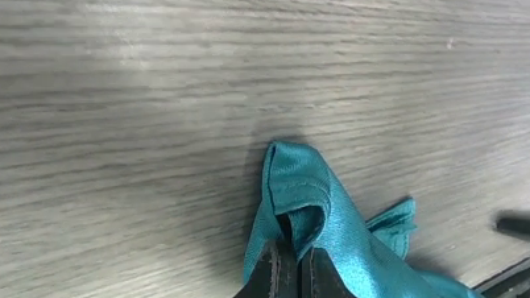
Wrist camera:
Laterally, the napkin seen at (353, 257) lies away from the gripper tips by 1.8cm to the right.
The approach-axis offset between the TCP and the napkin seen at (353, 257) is 0.9cm.
